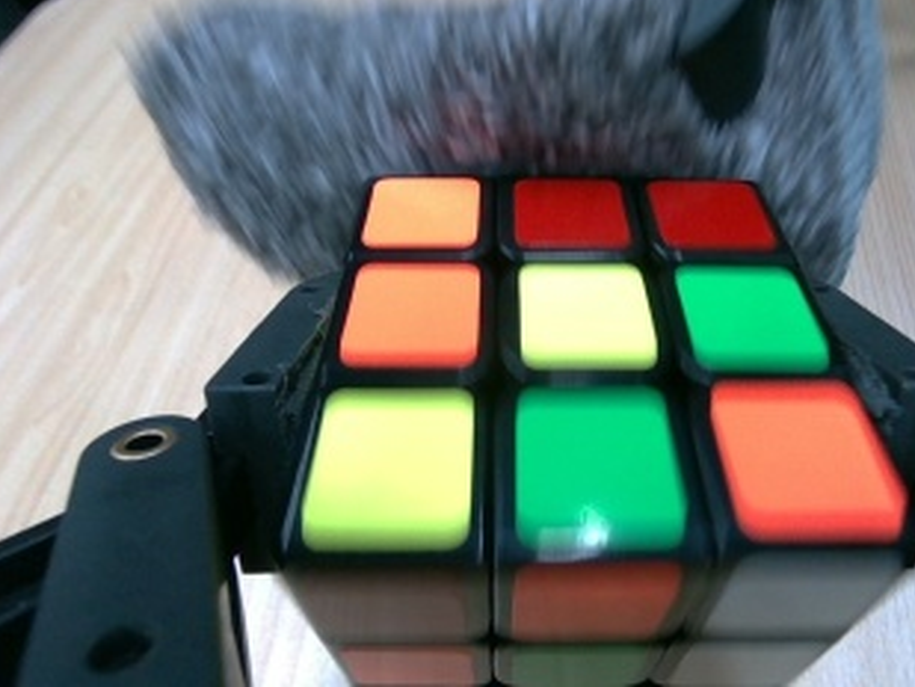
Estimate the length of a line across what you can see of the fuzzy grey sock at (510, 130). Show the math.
True size ≈ 12.1 cm
Opposite edges: (161, 130), (877, 130)
Size in pixels = 877 − 161 = 716 px
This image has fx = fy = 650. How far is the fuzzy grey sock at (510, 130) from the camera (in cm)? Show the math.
Depth = focal length × true size ÷ size in pixels = 650 × 12.1 ÷ 716 = 11.0 cm
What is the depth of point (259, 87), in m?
0.102
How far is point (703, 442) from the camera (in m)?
0.062
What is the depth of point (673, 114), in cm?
9.0
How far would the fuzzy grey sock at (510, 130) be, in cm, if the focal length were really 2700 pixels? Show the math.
Depth = focal length × true size ÷ size in pixels = 2700 × 12.1 ÷ 716 = 45.6 cm
